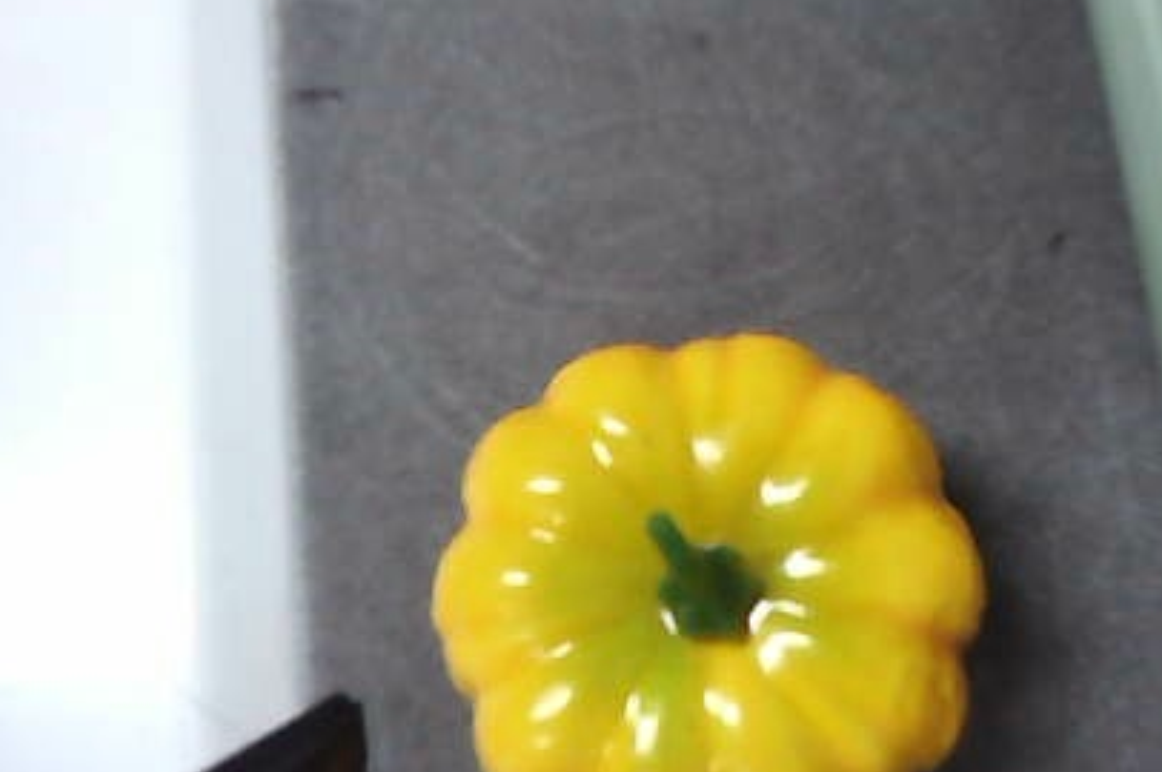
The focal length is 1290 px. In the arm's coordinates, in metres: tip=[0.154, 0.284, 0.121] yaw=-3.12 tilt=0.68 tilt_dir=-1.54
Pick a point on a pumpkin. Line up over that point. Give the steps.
Pumpkin: pixel (708, 604)
Going straight down, the gripper lands at: (776, 763)
Offset right in the image ~ -0.010 m
Offset up in the image ~ 0.019 m
Image right, in the arm's axes = (cos(yaw), sin(yaw)) = (cos(-3.12), sin(-3.12)) = (-1.000, -0.022)
Image up, in the arm's axes = (-sin(yaw), cos(yaw)) = (0.022, -1.000)
Move = offset right * image right + offset up * image up = -0.010 * (-1.000, -0.022) + 0.019 * (0.022, -1.000) = (0.010, -0.019) m
Target = tip + move = (0.154, 0.284) + (0.010, -0.019) = (0.164, 0.265) m
Distance to move = sqrt(0.010**2 + (-0.019)**2) = 0.021 m
Lined up already (within 0.02 m)? 0.021 >= 0.02, so no
